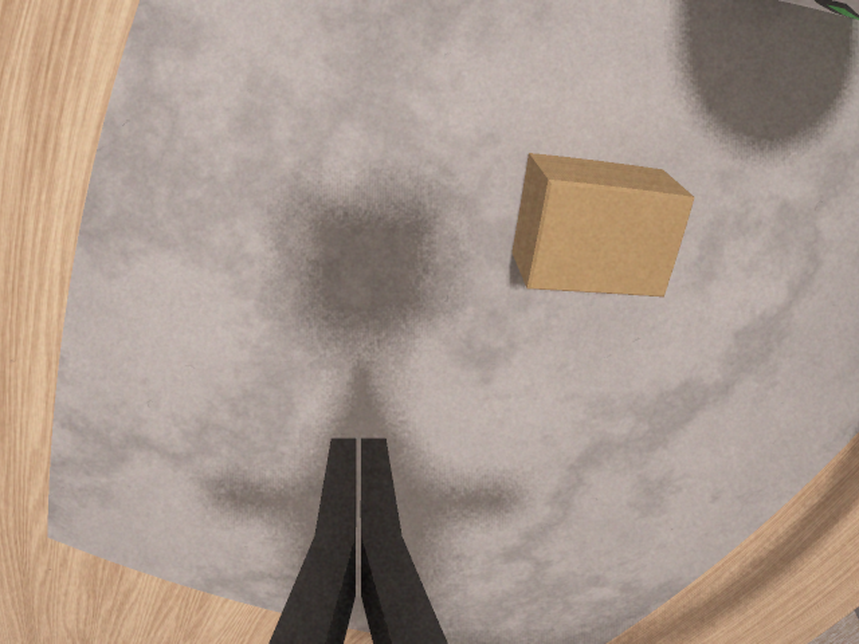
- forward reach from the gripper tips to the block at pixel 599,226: 67 millimetres.
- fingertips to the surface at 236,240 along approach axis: 95 millimetres.
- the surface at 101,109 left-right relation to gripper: Left.
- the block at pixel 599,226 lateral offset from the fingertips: 70 millimetres to the right.
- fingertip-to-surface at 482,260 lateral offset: 42 millimetres to the right.
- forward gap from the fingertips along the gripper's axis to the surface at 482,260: 93 millimetres.
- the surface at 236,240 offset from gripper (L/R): 42 millimetres to the left.
